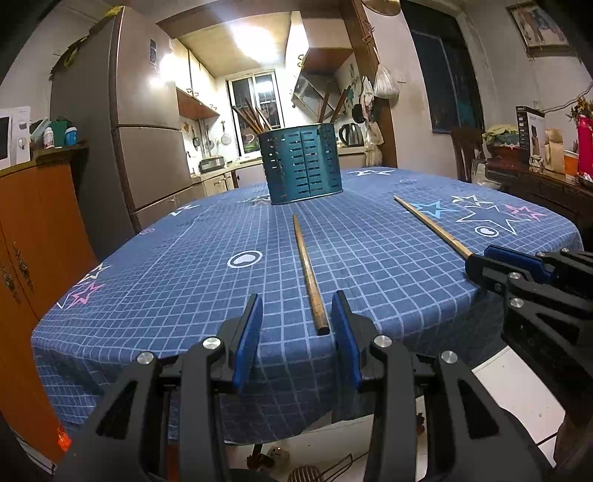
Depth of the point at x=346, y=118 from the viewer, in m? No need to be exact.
2.02

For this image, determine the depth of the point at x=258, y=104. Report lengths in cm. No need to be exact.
310

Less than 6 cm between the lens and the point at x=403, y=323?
no

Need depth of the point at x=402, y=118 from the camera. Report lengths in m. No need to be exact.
1.26

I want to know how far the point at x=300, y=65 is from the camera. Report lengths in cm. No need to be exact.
168

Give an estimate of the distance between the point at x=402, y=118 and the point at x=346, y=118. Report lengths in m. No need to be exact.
0.90

